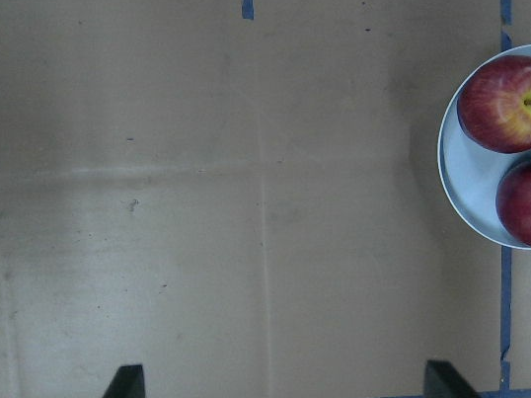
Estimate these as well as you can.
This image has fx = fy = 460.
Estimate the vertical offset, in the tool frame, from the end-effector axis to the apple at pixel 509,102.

12.2 centimeters up.

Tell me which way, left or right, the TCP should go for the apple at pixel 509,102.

Right.

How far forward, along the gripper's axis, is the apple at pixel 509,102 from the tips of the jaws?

20.3 centimeters.

